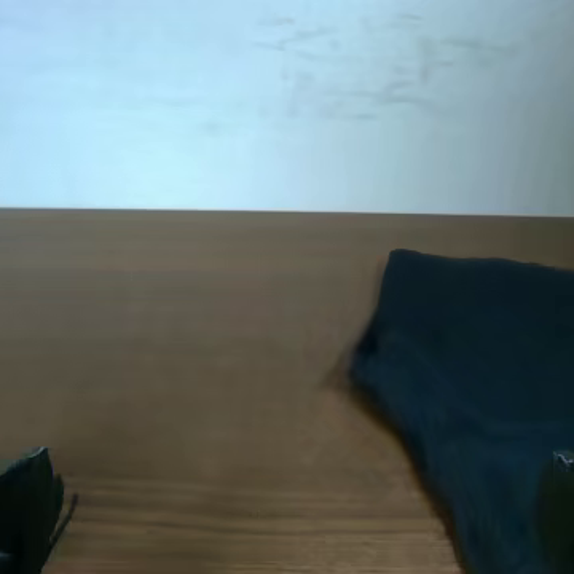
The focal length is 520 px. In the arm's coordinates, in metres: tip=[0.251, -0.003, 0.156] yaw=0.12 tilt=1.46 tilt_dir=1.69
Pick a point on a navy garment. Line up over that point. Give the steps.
Navy garment: at (525, 361)
Going straight down, the gripper lands: below the image
Gap right in the image ≈ 0.168 m
Gap up in the image ≈ 0.232 m
Image right, in the arm's axes = (cos(yaw), sin(yaw)) = (cos(0.12), sin(0.12)) = (0.993, 0.120)
Image up, in the arm's axes = (-sin(yaw), cos(yaw)) = (-0.120, 0.993)
Move = gap right · image right + gap up · image up = 0.168 · (0.993, 0.120) + 0.232 · (-0.120, 0.993) = (0.139, 0.251) m
Goal = tip + move = (0.251, -0.003) + (0.139, 0.251) = (0.390, 0.248) m
Length of the move = √(0.139² + 0.251²) = 0.287 m
Lined up before the move (within 0.02 m)? 0.287 ≥ 0.02, so no
